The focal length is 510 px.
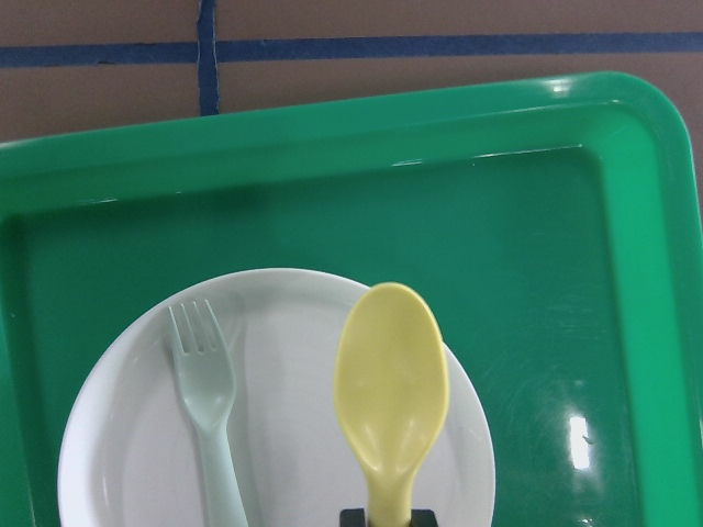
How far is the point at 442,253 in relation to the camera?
24.4 cm

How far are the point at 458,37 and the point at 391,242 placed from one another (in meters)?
0.103

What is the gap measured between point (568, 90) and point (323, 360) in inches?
6.22

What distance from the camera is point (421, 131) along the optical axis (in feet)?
0.713

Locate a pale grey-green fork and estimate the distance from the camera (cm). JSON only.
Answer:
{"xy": [210, 406], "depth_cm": 22.6}

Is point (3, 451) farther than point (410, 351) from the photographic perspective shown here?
Yes

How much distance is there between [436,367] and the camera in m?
0.153

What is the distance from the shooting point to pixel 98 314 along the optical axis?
9.30 inches

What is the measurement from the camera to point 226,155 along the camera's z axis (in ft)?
0.699

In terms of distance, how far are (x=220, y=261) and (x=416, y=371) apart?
124mm

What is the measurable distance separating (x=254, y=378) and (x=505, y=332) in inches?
4.75

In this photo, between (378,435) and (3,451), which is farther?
(3,451)

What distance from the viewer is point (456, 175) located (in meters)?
0.244

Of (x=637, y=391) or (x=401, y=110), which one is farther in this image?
(x=637, y=391)

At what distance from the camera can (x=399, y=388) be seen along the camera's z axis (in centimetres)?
15.1

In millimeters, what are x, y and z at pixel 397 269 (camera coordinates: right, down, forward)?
(22, 2, 243)

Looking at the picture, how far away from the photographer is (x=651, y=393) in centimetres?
23.4

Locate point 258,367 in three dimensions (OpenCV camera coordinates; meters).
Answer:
(-0.043, 0.047, 0.234)
